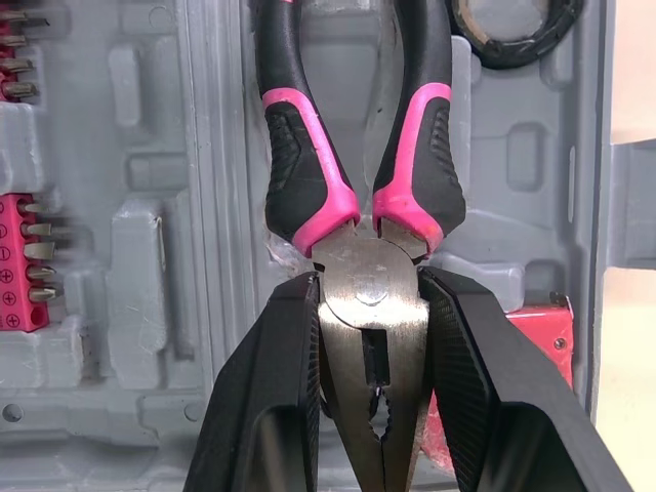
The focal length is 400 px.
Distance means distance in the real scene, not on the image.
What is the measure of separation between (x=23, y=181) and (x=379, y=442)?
145 millimetres

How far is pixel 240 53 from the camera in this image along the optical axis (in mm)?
129

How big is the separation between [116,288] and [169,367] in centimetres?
3.5

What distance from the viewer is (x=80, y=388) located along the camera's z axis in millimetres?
157

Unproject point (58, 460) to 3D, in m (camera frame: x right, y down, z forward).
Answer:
(-0.101, 0.079, 0.148)

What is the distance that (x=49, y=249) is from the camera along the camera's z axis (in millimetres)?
144

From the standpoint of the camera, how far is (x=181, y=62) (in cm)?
13.0

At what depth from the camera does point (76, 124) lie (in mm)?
144

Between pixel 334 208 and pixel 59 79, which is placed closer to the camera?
pixel 334 208

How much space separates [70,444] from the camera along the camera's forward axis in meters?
0.155

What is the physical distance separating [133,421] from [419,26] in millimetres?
170

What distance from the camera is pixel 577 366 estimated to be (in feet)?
0.471

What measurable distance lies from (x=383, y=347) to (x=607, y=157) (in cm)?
10.9

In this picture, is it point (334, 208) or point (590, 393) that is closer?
point (334, 208)

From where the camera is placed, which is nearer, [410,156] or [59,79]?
[410,156]

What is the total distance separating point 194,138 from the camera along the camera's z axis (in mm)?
132

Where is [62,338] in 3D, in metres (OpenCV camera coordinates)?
(-0.095, 0.032, 0.142)

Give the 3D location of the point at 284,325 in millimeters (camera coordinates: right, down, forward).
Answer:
(-8, 13, 69)

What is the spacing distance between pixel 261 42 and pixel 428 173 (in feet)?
0.180

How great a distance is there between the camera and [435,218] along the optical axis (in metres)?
0.090
